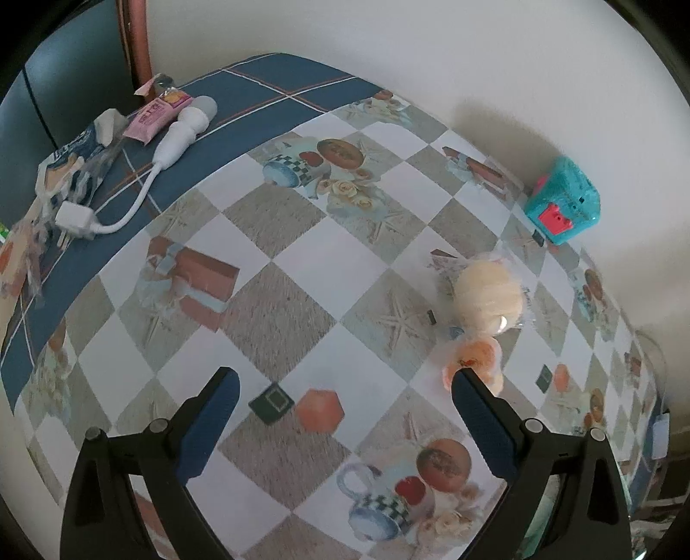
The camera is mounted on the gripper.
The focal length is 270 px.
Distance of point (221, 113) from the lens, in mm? Somewhere near 253 millimeters.
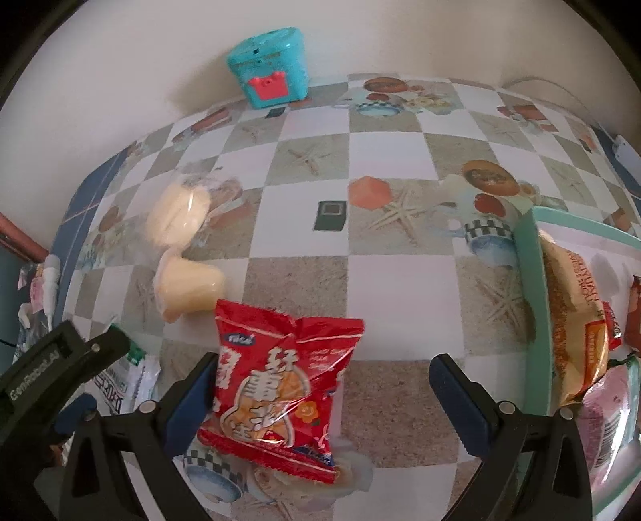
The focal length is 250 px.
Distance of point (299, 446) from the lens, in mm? Somewhere near 85 millimeters.
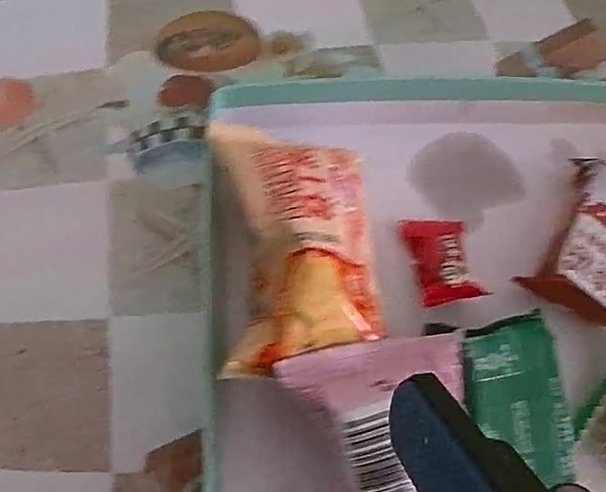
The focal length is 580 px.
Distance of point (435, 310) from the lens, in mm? Somewhere near 233 millimeters.
